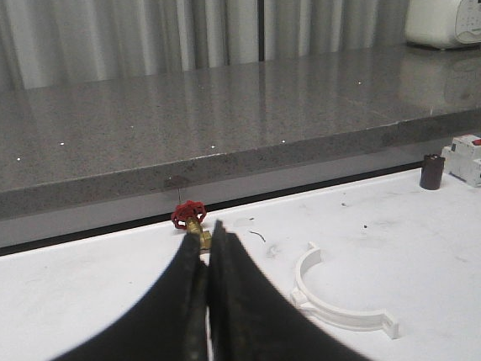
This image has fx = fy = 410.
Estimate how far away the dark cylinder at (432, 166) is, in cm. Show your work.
Actual size ≈ 5.7 cm
Edge pixels: (428, 188), (435, 154)
Size in the image = √((435 - 428)² + (188 - 154)²) = 35 px
Distance = focal length · actual size / size in the image = 410 · 5.7 / 35 = 66.8 cm
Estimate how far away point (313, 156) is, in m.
0.66
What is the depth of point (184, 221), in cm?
59.8
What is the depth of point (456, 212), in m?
0.60
